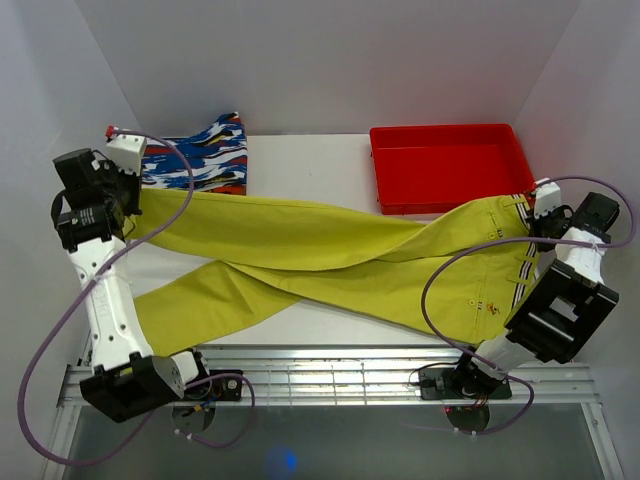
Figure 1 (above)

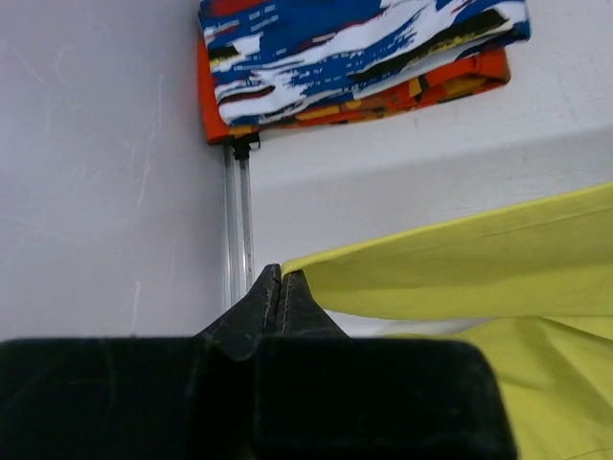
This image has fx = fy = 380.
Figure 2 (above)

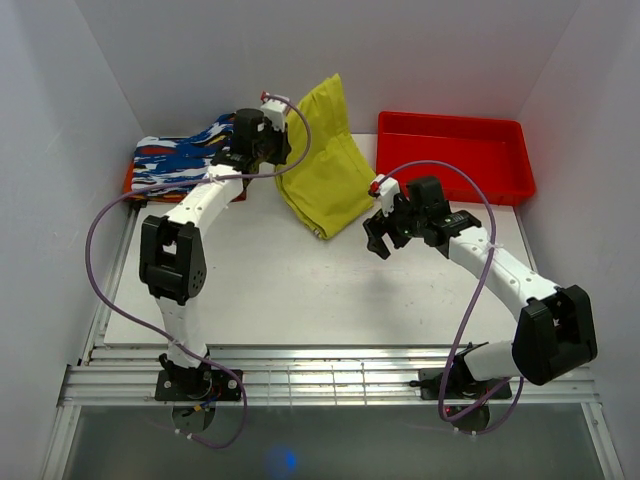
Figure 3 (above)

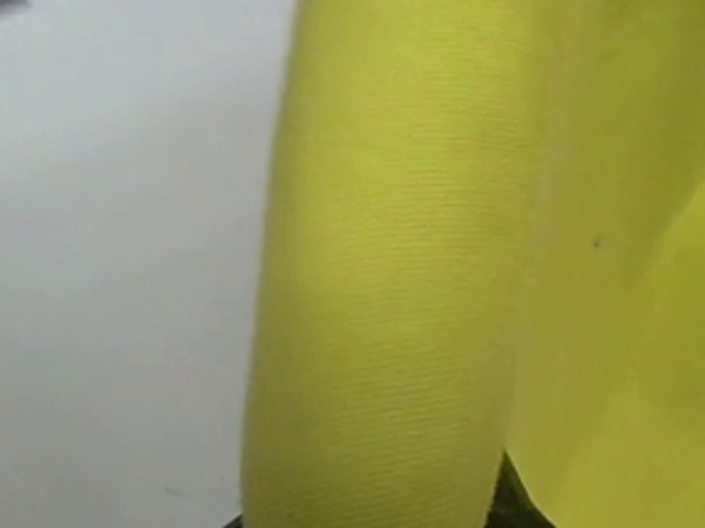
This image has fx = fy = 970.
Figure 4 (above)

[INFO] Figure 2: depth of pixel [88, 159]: 30.9 cm.
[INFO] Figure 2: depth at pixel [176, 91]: 44.1 cm.
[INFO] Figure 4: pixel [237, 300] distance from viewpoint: 35.3 cm.
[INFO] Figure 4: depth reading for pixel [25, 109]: 38.0 cm.
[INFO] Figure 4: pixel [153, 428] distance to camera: 33.9 cm.
